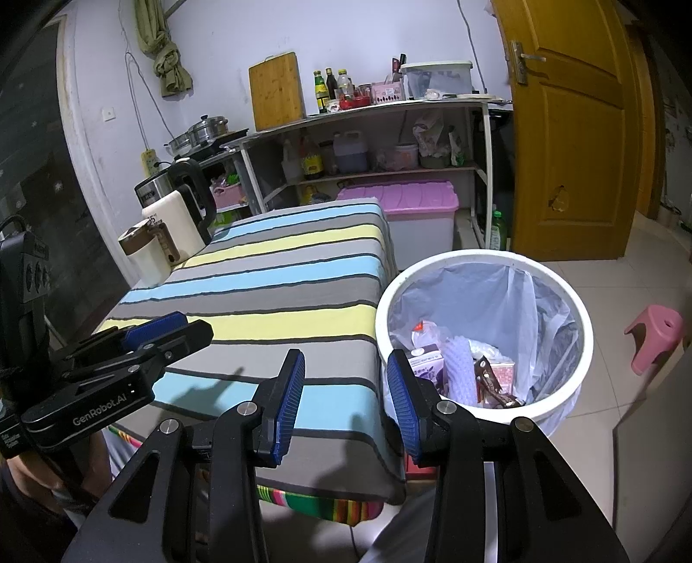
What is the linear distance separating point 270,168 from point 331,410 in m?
1.320

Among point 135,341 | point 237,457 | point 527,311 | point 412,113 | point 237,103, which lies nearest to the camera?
point 237,457

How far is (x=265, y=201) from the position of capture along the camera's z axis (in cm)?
121.7

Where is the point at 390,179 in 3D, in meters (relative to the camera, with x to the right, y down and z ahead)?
(0.225, -0.521, 1.280)

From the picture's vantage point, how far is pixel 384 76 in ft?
3.454

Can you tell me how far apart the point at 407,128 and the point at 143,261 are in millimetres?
1320

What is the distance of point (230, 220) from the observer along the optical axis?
128.9cm

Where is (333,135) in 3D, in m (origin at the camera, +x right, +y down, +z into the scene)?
(-0.066, -0.766, 1.251)

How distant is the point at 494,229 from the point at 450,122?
57.4 centimetres

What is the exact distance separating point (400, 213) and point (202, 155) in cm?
98.7

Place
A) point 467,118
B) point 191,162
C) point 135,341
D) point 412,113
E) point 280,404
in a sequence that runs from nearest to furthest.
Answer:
point 280,404 < point 135,341 < point 191,162 < point 467,118 < point 412,113

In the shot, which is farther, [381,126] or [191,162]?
[381,126]

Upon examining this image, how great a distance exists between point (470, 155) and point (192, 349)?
1.401 m

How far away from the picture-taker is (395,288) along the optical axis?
309mm

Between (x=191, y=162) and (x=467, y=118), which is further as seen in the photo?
(x=467, y=118)

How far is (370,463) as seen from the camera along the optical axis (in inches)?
6.76

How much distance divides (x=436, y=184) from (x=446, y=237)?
0.293 metres

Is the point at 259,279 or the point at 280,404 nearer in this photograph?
the point at 280,404

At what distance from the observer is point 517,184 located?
2.865 feet

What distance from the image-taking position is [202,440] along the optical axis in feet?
0.193

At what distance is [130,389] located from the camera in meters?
0.088

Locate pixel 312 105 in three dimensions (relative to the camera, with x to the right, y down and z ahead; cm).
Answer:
(-18.1, -96.4, 122.4)

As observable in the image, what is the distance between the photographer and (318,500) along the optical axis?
145 millimetres
